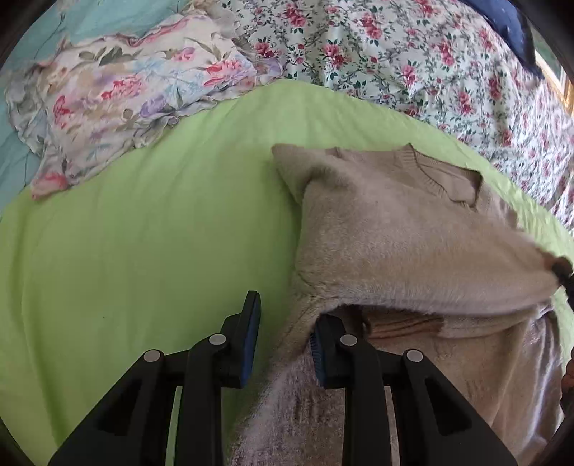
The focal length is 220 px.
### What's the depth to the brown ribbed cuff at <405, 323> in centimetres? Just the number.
11.5

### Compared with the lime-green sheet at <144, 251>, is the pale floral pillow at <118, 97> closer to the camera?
No.

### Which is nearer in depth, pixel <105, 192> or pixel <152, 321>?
pixel <152, 321>

